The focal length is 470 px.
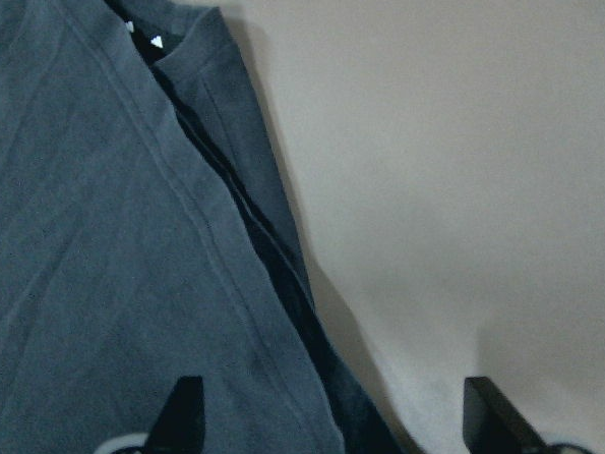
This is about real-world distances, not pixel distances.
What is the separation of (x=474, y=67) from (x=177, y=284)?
15.0 cm

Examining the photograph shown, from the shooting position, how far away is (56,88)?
0.245 metres

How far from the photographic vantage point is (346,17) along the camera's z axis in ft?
0.642

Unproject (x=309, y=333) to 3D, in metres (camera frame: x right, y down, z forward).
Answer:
(0.003, 0.041, 0.182)

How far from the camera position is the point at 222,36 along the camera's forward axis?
20.8 cm

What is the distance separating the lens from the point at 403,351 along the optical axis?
0.177 meters

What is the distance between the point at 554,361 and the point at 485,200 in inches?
2.31

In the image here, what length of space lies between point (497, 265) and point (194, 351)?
0.410 feet

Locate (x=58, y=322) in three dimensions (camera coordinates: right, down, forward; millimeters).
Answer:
(-118, 46, 226)

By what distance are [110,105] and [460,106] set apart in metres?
0.167

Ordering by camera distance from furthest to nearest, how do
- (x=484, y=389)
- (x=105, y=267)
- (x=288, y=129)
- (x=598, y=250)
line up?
(x=105, y=267), (x=288, y=129), (x=598, y=250), (x=484, y=389)

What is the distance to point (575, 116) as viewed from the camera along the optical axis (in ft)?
0.522

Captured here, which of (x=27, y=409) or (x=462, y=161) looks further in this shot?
(x=27, y=409)

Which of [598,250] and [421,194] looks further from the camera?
[421,194]

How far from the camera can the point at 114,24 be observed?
0.234 m

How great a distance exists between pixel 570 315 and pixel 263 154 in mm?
130

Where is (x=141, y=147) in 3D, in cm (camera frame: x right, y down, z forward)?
(-7.8, -3.9, 22.5)

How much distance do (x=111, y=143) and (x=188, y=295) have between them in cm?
8.9

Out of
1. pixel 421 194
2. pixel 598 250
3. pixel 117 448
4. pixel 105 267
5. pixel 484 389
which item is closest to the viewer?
pixel 117 448

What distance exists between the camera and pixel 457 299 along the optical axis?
0.172 m

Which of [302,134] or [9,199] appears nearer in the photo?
[302,134]

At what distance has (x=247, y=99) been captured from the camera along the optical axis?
20.6 centimetres

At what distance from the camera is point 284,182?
20.0cm
